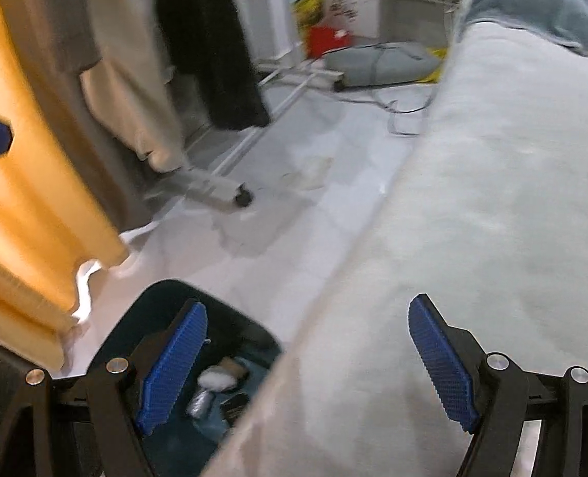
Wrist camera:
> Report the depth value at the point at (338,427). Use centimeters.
13.7 cm
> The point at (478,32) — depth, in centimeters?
47.6 cm
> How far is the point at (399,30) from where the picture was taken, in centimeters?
136.2 cm
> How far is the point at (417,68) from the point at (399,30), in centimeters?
52.7 cm
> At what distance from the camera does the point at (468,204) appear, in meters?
0.208 m
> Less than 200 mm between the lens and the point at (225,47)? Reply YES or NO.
NO
